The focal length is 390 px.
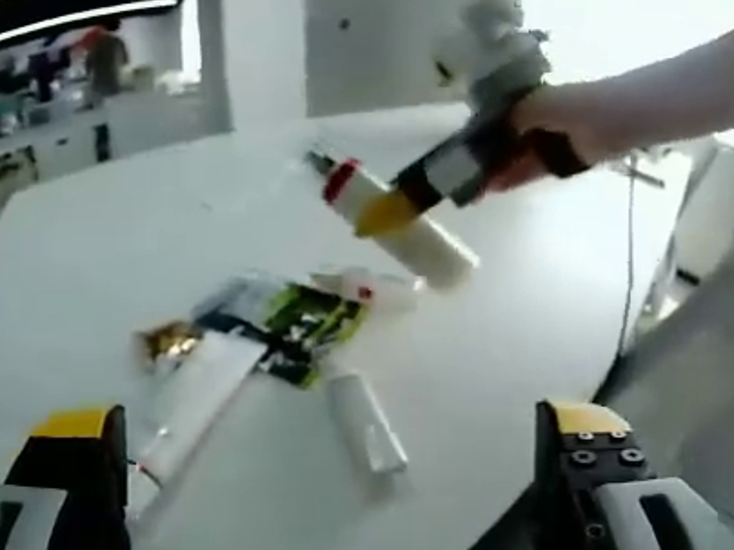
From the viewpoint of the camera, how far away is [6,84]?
2.602 metres

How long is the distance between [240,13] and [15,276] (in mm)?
2593

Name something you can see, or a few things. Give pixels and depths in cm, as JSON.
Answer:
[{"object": "small bottle", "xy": [367, 423], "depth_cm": 24.4}, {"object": "white tube", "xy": [188, 396], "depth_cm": 25.3}, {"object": "round white table", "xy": [518, 324], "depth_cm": 37.2}]

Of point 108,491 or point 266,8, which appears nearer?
point 108,491

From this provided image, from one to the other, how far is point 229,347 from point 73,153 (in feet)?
7.077

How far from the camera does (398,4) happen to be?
2.484 m

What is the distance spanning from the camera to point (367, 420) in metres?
0.247

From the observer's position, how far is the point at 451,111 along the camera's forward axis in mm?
1464

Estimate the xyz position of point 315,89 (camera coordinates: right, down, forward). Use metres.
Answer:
(-0.467, -1.779, 3.384)

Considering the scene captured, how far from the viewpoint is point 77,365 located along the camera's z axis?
0.284 meters

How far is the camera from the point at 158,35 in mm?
3841

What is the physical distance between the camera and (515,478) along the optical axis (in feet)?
0.753

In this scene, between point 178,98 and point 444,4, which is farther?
point 444,4

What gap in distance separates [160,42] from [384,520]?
5599 mm

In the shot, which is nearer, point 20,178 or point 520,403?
point 520,403

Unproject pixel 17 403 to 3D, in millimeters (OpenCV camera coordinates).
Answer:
(-311, 130, 227)

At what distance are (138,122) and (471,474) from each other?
1.351 meters

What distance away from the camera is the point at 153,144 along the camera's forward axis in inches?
43.98
